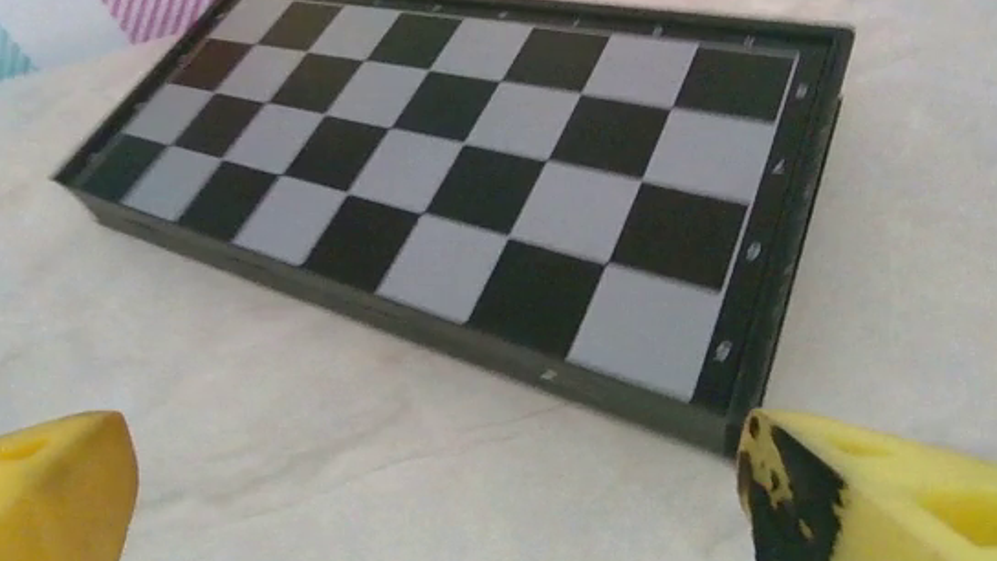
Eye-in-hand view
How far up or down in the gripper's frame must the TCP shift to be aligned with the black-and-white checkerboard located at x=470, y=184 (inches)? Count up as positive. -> -2.6
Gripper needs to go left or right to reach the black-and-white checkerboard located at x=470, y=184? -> right
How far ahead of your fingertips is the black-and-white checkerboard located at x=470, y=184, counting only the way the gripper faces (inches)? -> 8.1
